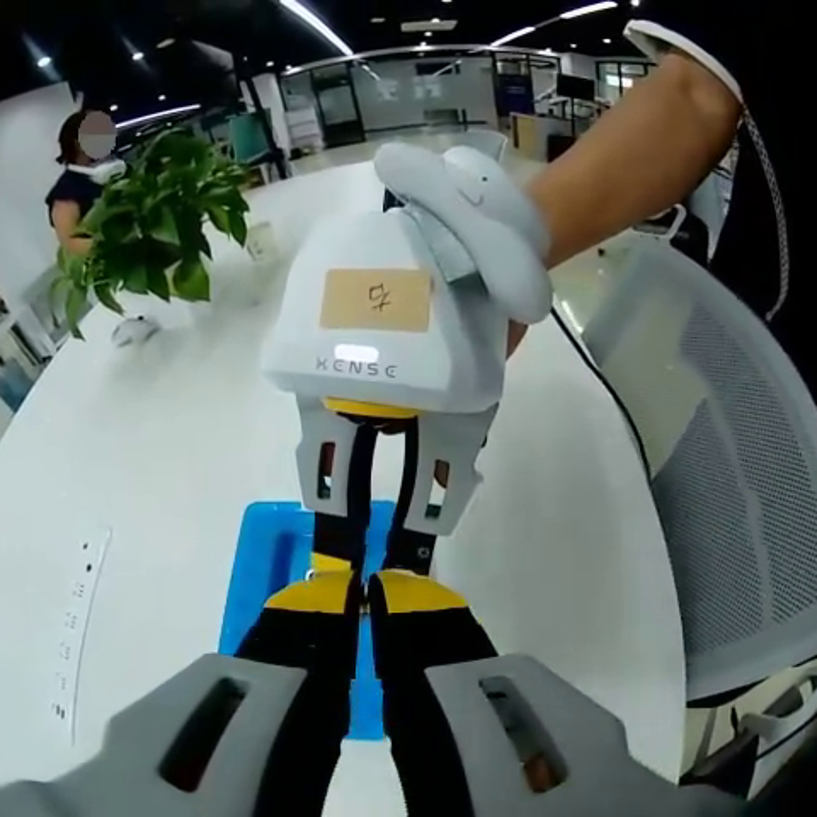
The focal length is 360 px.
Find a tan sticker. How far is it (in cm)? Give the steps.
Pixel: (365, 298)
Opposite edges: (324, 300), (429, 300)
Apparent size = 429 - 324 = 105 px
Actual size ≈ 2.4 cm
Depth = focal length × actual size / apparent size = 360 × 2.4 / 105 = 8.2 cm
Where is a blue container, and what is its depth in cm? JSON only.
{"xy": [278, 528], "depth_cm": 28.7}
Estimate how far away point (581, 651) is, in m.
0.185
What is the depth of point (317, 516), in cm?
16.5
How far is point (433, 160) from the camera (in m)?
0.069
